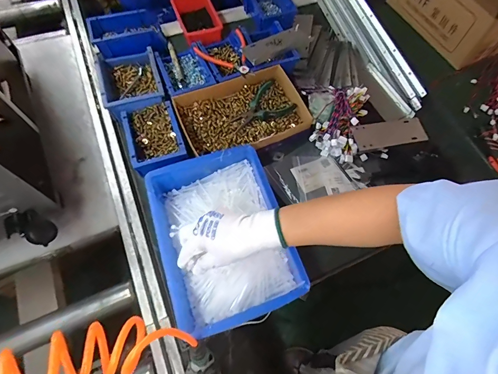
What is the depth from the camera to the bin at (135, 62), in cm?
66.7
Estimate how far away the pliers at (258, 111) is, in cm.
66.1
